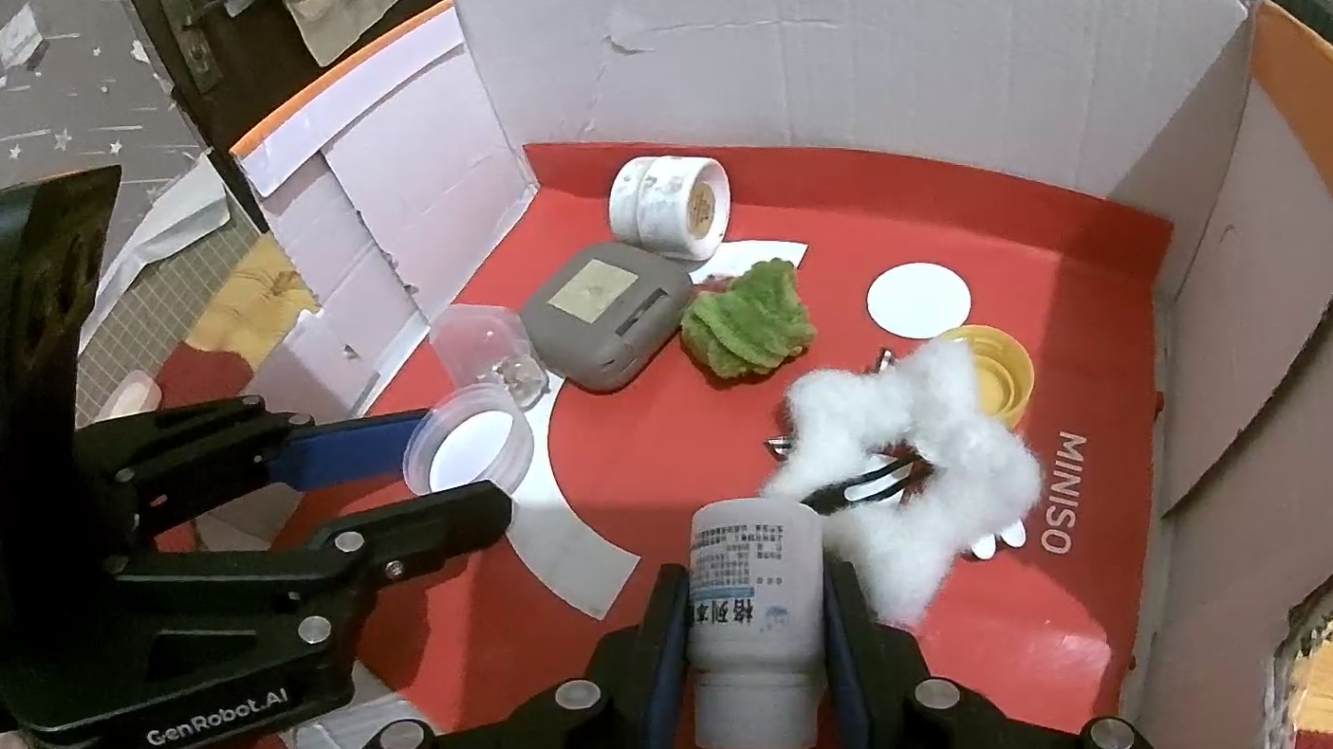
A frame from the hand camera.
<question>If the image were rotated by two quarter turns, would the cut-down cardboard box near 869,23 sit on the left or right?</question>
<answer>left</answer>
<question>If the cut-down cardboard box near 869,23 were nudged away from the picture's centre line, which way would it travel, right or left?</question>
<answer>right</answer>
